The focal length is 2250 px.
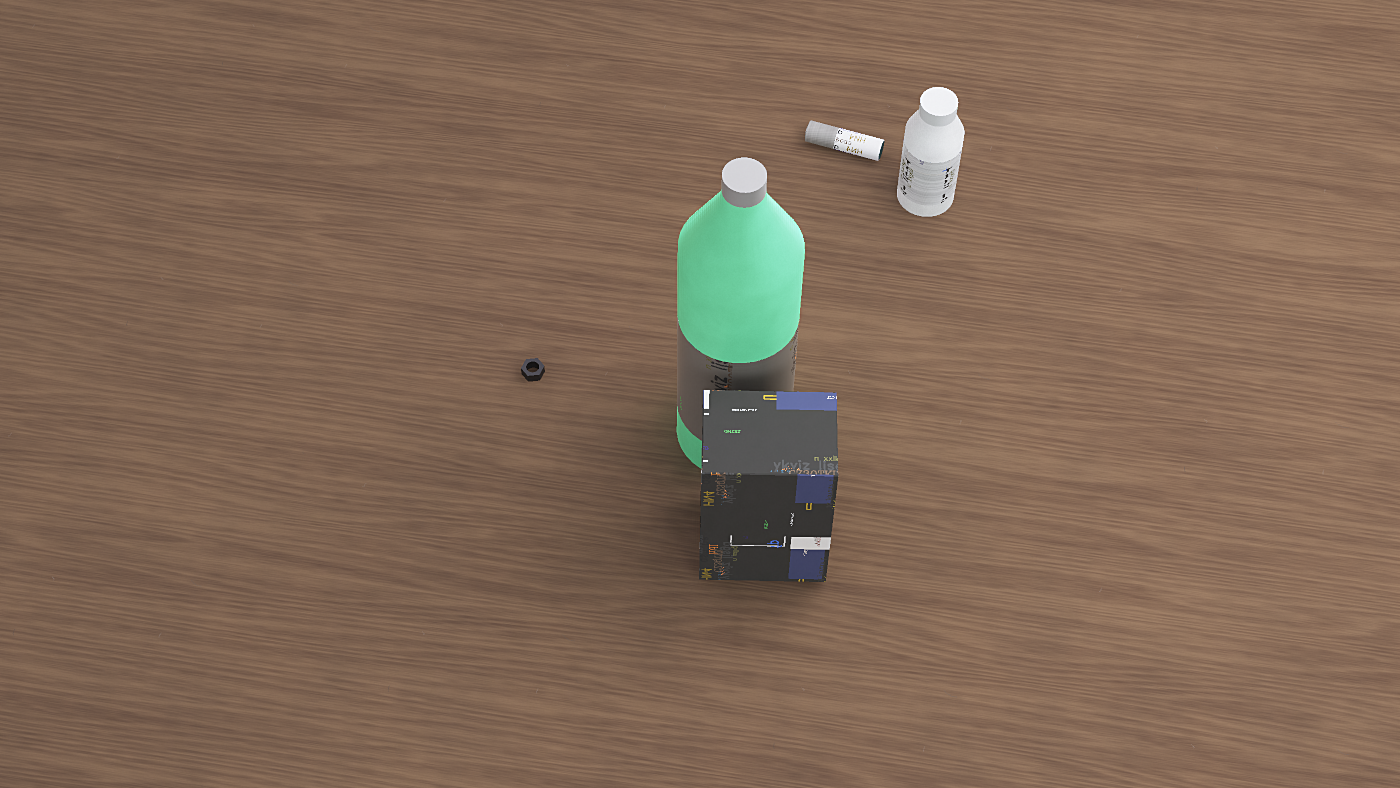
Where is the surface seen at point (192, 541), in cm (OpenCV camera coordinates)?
(-38.0, 11.1, 168.9)

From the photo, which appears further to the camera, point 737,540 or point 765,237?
point 737,540

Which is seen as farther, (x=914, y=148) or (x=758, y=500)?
(x=914, y=148)

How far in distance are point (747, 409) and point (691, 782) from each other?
26.6cm

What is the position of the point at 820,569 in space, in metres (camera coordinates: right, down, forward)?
(0.089, 0.129, 1.659)

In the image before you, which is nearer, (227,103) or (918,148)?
(918,148)

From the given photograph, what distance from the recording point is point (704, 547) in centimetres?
163.5

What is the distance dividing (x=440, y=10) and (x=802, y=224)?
0.393 meters

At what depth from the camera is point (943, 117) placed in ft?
5.833

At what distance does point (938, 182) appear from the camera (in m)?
1.832

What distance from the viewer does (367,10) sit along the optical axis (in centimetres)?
198.9

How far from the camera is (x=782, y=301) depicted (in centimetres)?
155.3

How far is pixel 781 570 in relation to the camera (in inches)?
65.42

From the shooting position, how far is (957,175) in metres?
1.851

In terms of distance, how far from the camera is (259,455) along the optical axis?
1.732m

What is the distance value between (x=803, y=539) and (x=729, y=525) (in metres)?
0.057

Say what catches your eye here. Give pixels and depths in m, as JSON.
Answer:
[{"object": "battery", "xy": [844, 140], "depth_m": 1.892}, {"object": "nut", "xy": [532, 364], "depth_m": 1.776}]

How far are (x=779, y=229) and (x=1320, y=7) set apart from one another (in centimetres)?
73.0
